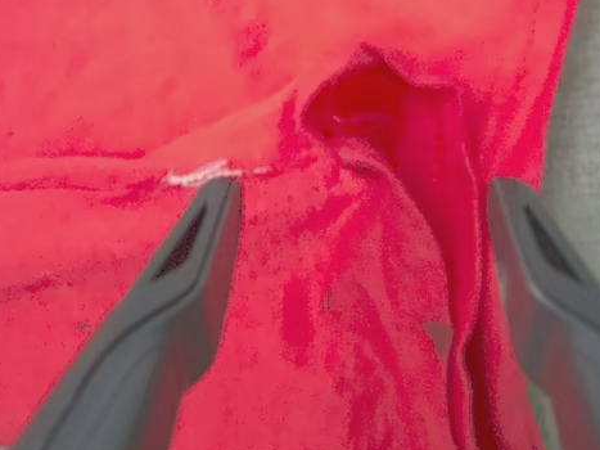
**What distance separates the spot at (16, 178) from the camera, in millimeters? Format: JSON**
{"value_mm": 184}

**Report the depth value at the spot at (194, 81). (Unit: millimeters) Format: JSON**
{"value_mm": 171}

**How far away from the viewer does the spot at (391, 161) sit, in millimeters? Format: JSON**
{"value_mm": 148}

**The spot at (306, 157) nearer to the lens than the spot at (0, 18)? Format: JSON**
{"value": true}

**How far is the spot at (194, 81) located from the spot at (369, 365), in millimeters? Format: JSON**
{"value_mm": 87}

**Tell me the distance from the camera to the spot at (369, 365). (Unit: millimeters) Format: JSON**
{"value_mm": 149}

